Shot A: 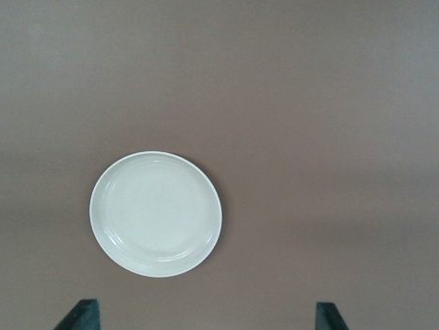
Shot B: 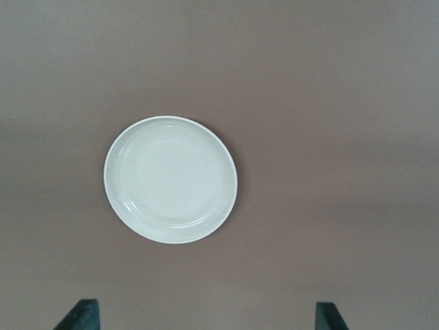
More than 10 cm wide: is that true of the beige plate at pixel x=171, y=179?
Yes
